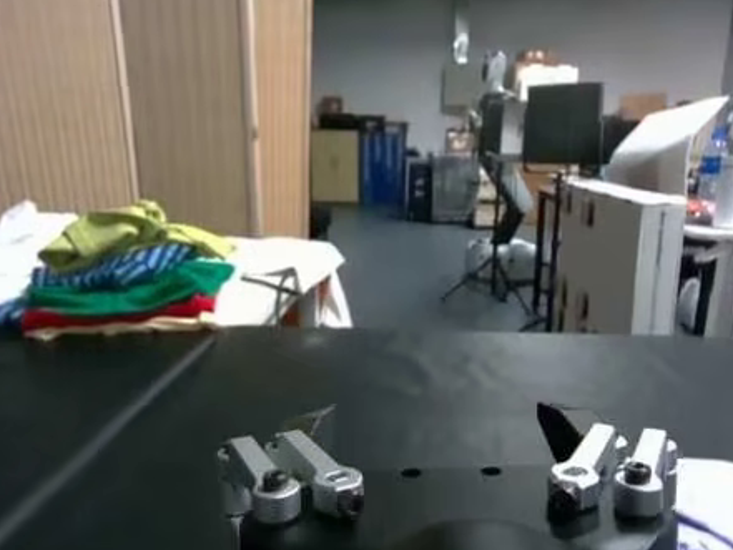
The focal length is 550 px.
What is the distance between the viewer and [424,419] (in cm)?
47.7

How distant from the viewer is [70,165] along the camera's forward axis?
2.150 metres

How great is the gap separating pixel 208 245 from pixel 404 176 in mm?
6633

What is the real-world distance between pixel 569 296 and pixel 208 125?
1495mm

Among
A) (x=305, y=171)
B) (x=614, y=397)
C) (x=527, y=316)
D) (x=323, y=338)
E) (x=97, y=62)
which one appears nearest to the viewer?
(x=614, y=397)

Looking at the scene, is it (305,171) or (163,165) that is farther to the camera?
(305,171)

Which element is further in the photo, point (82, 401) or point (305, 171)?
point (305, 171)

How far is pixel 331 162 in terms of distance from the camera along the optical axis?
751.1cm

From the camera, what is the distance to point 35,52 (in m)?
2.019

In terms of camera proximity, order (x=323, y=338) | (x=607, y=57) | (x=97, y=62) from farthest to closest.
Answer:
(x=607, y=57)
(x=97, y=62)
(x=323, y=338)

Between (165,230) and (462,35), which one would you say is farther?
(462,35)

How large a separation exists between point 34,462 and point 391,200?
23.386ft

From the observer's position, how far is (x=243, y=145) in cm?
215.0

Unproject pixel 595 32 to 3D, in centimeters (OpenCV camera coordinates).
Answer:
(269.3, -284.2, 620.0)

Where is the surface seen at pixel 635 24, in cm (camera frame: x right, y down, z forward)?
(312.1, -290.5, 607.6)

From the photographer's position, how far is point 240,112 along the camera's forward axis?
211.8 cm

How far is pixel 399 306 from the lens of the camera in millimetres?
3356

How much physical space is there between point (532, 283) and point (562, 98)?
1.736 meters

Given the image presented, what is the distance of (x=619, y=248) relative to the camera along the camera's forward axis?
1416 mm

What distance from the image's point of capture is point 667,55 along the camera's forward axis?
6063 millimetres

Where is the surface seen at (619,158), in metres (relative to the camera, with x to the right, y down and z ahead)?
(1.351, -0.621, 2.808)

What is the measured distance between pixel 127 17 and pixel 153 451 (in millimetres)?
2110

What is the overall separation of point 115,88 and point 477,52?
5375mm
